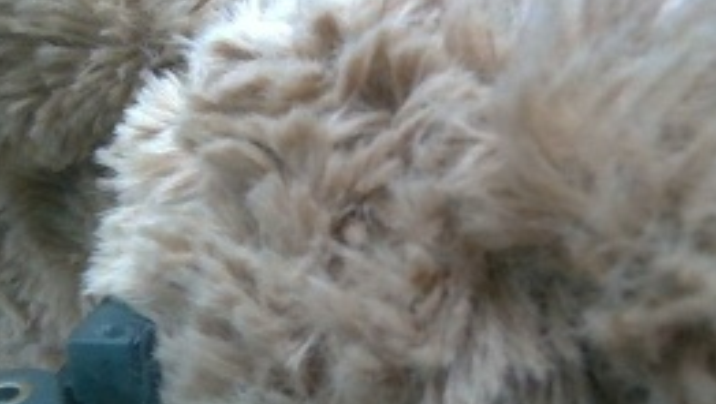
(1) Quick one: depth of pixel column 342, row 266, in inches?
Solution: approx. 2.5 inches
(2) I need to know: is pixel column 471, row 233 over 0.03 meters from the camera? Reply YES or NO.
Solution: YES
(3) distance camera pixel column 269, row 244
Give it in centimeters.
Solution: approx. 6.8 centimeters
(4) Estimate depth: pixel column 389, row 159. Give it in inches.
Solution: approx. 2.6 inches
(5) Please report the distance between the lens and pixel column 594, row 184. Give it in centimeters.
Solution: approx. 5.6 centimeters
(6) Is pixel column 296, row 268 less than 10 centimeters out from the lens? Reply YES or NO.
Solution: YES
